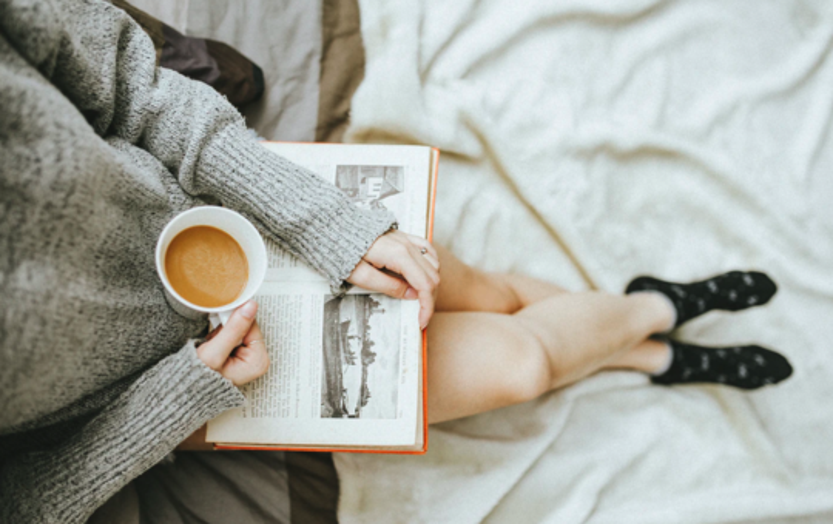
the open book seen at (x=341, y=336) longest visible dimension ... 28 cm
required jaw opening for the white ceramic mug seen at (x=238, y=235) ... 9 cm
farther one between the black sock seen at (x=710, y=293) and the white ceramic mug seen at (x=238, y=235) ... the black sock
